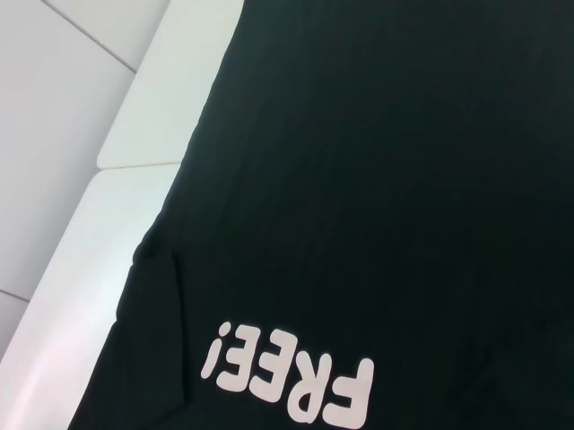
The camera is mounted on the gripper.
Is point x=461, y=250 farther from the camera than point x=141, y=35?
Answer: Nope
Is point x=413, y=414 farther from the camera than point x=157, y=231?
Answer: Nope
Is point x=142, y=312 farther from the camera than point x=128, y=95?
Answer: Nope
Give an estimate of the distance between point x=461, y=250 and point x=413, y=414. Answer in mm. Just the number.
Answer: 113
